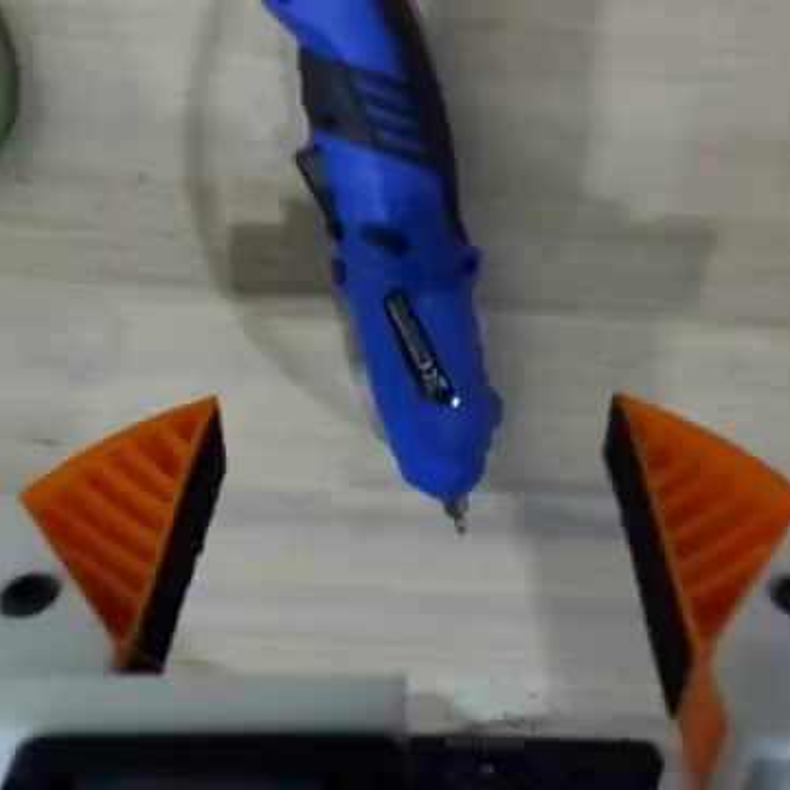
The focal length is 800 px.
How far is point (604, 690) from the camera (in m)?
0.43
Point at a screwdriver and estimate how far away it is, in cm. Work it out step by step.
Pixel: (389, 288)
Edge pixels: (333, 272), (468, 241)
Apparent size = √((468 − 333)² + (272 − 241)²) = 139 px
Physical size ≈ 5.1 cm
Distance = focal length × physical size / apparent size = 800 × 5.1 / 139 = 29.4 cm
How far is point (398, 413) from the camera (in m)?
0.31
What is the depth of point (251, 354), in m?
0.34
